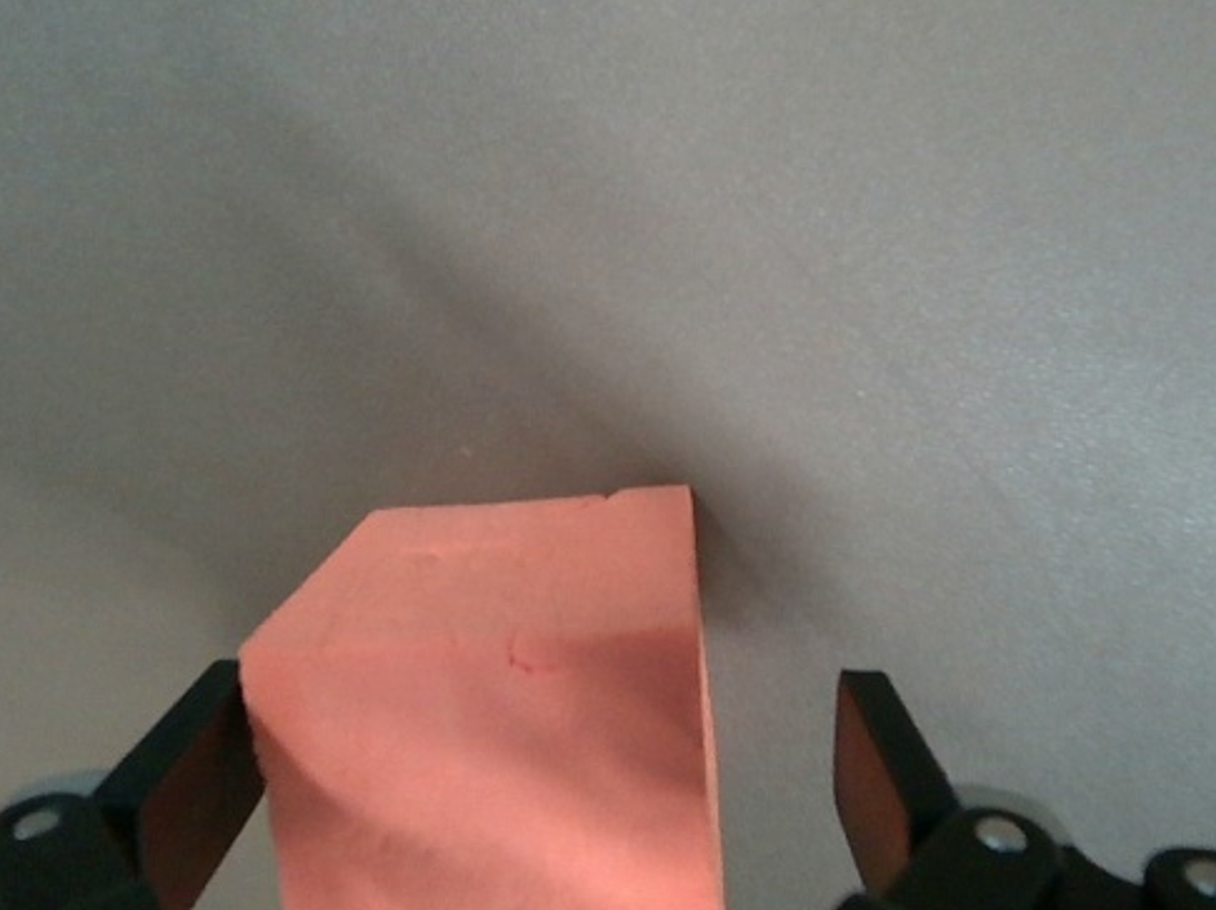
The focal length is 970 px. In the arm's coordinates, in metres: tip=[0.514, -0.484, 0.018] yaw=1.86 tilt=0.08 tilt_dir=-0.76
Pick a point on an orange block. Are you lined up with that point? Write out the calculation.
Orange block: at (491, 738)
Where the gripper would land: (552, 724)
Gap right in the image: about -0.003 m
Gap up in the image: about 0.017 m
Image right, in the arm's axes = (cos(yaw), sin(yaw)) = (cos(1.86), sin(1.86)) = (-0.285, 0.958)
Image up, in the arm's axes = (-sin(yaw), cos(yaw)) = (-0.958, -0.285)
Move = gap right * image right + gap up * image up = -0.003 * (-0.285, 0.958) + 0.017 * (-0.958, -0.285) = (-0.015, -0.008) m
Target = tip + move = (0.514, -0.484) + (-0.015, -0.008) = (0.499, -0.492) m
Length of the move = sqrt((-0.015)^2 + (-0.008)^2) = 0.017 m
Lined up (within 0.02 m)? 0.017 < 0.02, so yes
